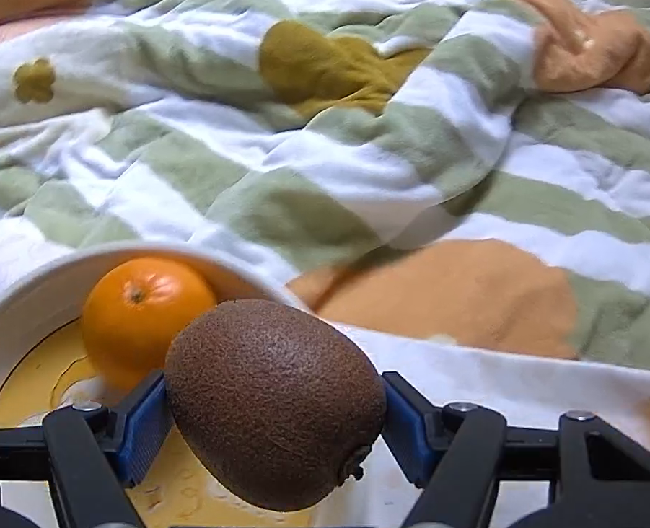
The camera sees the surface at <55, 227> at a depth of 47.0 centimeters.
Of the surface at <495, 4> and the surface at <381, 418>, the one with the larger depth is the surface at <495, 4>.
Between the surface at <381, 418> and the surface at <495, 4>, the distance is 59.9 centimeters.
